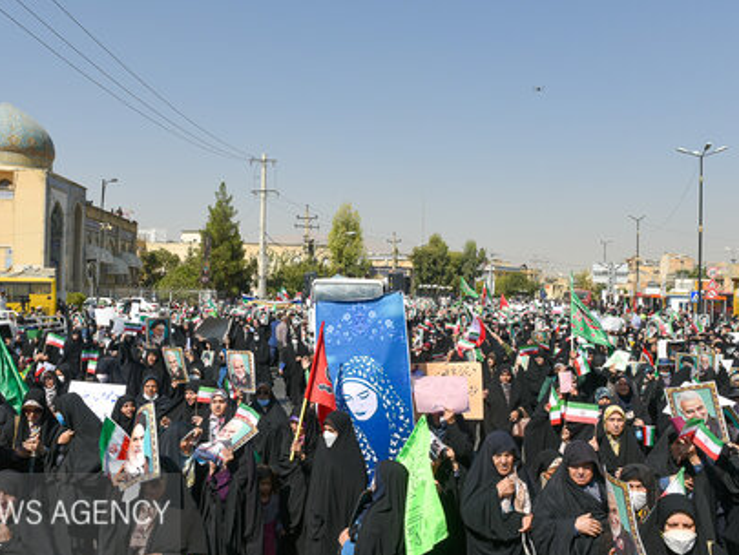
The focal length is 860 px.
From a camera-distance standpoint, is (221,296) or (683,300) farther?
(221,296)

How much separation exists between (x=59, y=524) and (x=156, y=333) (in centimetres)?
1207

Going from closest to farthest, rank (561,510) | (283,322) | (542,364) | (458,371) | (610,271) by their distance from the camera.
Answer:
(561,510) → (458,371) → (542,364) → (283,322) → (610,271)

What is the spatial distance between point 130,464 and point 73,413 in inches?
99.4

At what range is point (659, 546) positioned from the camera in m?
4.04

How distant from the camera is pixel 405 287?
5148cm

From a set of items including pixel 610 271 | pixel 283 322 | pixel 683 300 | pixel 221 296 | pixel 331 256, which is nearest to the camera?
pixel 283 322

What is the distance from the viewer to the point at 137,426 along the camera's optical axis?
5015 millimetres

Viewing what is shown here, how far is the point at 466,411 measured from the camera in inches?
305

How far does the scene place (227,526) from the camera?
5305 mm

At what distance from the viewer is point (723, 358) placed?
46.8 ft

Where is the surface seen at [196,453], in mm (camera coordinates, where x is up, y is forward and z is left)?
(-1079, 5184, 1062)

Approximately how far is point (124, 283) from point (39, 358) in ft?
186

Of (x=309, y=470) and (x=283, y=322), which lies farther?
(x=283, y=322)

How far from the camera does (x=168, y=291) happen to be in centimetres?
4954

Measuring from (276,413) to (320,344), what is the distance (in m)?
0.73

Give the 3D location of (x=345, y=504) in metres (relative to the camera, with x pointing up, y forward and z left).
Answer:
(-1.39, 5.19, 0.15)

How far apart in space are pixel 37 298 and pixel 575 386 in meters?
25.8

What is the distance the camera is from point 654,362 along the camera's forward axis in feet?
46.9

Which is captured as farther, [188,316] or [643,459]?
[188,316]

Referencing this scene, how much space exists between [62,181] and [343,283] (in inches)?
1295

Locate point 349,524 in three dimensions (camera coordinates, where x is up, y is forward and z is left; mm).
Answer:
(-1396, 4792, 114)

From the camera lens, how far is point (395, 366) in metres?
7.72
